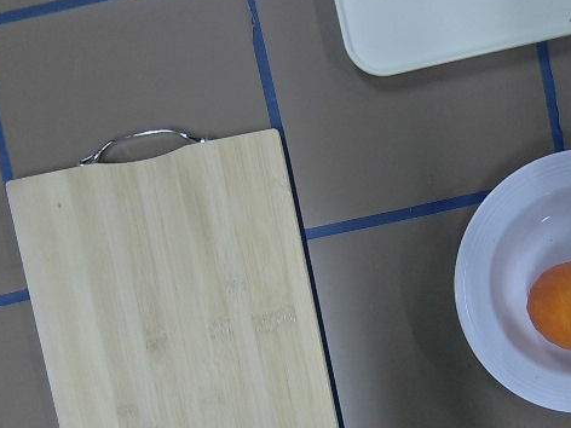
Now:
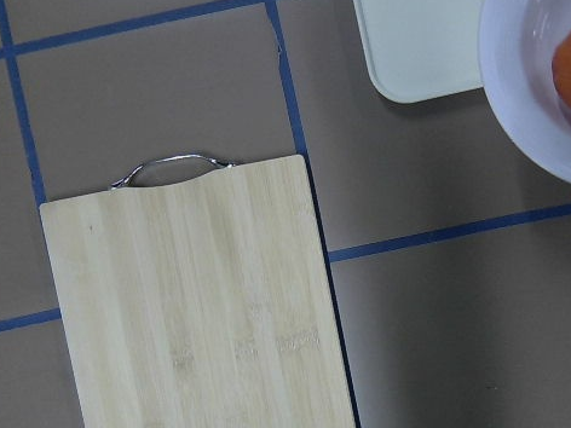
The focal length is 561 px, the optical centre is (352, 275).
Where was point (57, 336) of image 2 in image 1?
[26, 318]
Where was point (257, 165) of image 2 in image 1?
[230, 139]
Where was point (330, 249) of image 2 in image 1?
[307, 226]
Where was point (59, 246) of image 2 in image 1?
[27, 224]
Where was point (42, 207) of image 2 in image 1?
[9, 184]
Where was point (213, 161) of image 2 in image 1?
[185, 136]
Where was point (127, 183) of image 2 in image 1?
[97, 159]
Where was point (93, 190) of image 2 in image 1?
[62, 167]
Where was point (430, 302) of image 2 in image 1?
[409, 280]
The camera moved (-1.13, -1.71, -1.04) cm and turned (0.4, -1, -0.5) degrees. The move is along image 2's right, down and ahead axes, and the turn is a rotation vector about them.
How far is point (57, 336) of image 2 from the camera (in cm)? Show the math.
Same point in image 1: (26, 318)
Lens distortion: small
With the camera's turn undone = (26, 318) rotated by (-0.4, 1, 0.5) degrees = (38, 319)
Shift in x = 38 − 57 = -19 px
Pixels from centre = 38 − 352 = -314 px
Depth = (focal length × move right − pixels from centre × move ahead) / shift = (561 × (-1.13) − (-314) × (-1.04)) / (-19) = (-633.93 − 326.56) / (-19) = -960.49 / (-19) = 50.6 cm
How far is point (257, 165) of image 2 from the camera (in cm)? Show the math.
Same point in image 1: (230, 139)
Lens distortion: small
With the camera's turn undone = (230, 139) rotated by (-0.4, 1, 0.5) degrees = (242, 143)
Shift in y = 143 − 165 = -22 px
Pixels from centre = 143 − 275 = -132 px
Depth = (focal length × move down − pixels from centre × move ahead) / shift = (561 × (-1.71) − (-132) × (-1.04)) / (-22) = (-959.31 − 137.28) / (-22) = -1096.59 / (-22) = 49.8 cm
